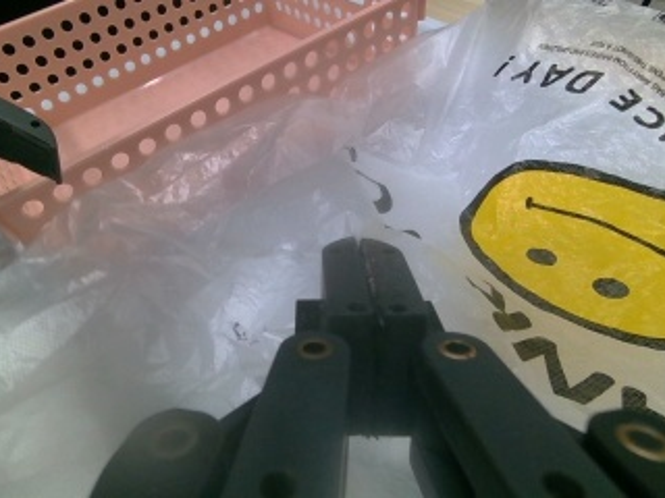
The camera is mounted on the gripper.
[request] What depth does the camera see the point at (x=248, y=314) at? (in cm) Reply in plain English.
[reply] 22.7 cm, roughly.
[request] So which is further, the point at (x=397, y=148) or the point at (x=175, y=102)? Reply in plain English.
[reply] Probably the point at (x=175, y=102).
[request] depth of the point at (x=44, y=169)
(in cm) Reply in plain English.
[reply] The point at (x=44, y=169) sits about 16.1 cm away.
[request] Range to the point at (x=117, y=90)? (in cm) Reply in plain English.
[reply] Roughly 38.8 cm from the viewpoint.
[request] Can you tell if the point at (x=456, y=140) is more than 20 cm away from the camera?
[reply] Yes.
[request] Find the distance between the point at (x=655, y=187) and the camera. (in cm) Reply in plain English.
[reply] The depth is 20.4 cm.
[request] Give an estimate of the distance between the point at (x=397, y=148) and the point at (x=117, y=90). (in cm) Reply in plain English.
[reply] 26.7 cm
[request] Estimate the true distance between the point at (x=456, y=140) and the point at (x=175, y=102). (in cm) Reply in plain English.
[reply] Roughly 24.2 cm in a straight line.
